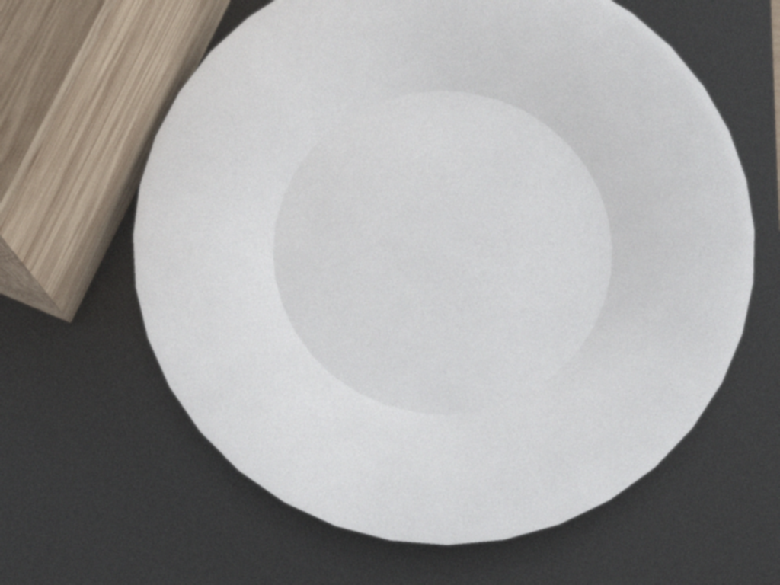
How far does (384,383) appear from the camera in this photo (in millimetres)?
424

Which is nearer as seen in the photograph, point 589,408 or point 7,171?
point 589,408

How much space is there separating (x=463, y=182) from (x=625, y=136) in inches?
1.78

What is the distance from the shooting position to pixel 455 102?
446 mm

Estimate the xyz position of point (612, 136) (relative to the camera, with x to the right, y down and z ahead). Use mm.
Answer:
(60, -42, 437)

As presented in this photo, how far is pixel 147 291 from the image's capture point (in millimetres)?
419

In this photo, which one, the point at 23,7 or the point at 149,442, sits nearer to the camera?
the point at 149,442

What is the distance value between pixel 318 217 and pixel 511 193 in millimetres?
52

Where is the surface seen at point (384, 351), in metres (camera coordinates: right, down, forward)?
(-0.002, 0.016, 0.427)

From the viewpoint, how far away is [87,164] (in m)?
0.398

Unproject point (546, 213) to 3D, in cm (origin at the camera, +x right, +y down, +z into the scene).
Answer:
(4.2, -2.1, 43.6)

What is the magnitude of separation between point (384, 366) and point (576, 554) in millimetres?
69

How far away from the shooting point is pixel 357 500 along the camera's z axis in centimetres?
40.5

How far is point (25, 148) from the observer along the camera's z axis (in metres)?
0.445

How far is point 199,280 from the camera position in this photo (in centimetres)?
42.4

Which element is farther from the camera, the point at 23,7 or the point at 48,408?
the point at 23,7

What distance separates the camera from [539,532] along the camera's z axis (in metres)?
0.417

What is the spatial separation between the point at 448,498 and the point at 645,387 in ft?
0.191

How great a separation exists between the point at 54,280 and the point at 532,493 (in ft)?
0.431

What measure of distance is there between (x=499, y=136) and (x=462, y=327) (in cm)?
5.5

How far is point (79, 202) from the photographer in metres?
0.403
